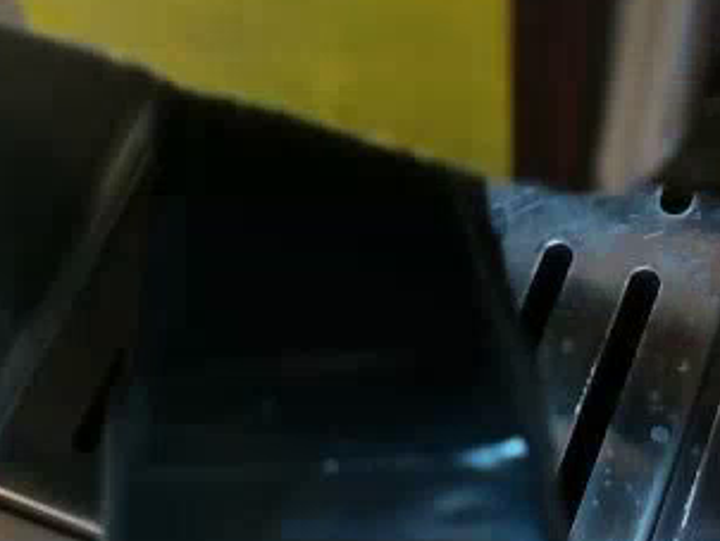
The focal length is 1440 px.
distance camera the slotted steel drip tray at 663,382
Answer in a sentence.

The camera is 245 millimetres from the slotted steel drip tray at 663,382.

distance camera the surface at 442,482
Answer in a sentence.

The camera is 78 millimetres from the surface at 442,482.

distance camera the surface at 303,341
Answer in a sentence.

The camera is 82 millimetres from the surface at 303,341.

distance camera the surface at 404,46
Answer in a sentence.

The camera is 62 millimetres from the surface at 404,46.

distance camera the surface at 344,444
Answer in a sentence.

The camera is 78 millimetres from the surface at 344,444.

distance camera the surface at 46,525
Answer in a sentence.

The camera is 240 millimetres from the surface at 46,525.

